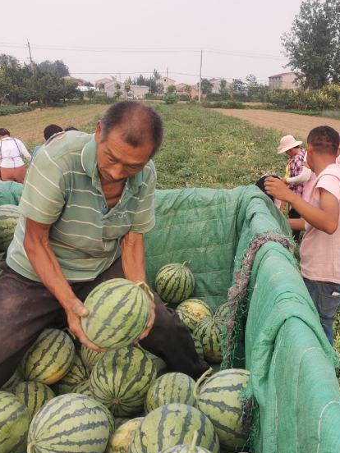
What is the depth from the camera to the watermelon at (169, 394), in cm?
222.1
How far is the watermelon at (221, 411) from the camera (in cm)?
202.1
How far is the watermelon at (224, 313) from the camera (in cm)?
319.3
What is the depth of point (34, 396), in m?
2.309
